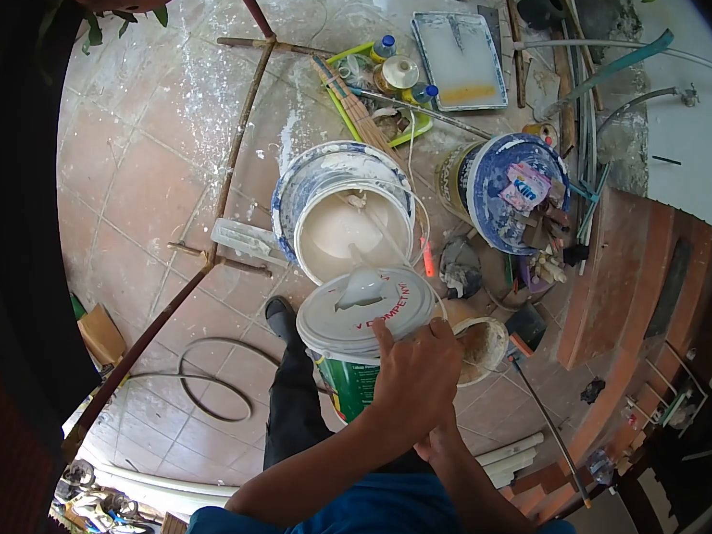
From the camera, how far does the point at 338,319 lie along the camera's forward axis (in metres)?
0.353

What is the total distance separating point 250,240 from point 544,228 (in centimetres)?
85.9

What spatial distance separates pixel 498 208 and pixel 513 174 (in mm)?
91

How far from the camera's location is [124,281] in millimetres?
964

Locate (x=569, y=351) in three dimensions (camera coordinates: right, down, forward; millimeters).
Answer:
(1139, 426, 1208)

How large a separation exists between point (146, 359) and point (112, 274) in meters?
0.463

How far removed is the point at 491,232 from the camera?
0.647 m

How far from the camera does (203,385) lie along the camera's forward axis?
3.907ft

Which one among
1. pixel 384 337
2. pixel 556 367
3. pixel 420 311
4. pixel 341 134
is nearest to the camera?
pixel 384 337

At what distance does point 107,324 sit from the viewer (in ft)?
3.219

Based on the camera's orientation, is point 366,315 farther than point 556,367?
No

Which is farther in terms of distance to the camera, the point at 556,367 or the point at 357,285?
the point at 556,367

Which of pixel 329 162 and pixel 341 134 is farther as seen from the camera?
pixel 341 134

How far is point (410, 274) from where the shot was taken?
1.365 feet

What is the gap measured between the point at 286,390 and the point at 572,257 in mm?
1294

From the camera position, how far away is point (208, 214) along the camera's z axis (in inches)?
36.11

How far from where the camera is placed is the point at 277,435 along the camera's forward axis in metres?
0.551

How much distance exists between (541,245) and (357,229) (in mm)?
470

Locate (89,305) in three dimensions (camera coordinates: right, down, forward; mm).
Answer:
(-1242, 173, 949)

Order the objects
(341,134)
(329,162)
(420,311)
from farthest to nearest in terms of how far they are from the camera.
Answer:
(341,134)
(329,162)
(420,311)

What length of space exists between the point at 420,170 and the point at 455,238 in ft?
0.893

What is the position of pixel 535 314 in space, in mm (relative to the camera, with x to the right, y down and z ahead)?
(854, 215, 1195)

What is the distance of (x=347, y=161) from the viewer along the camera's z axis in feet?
1.907
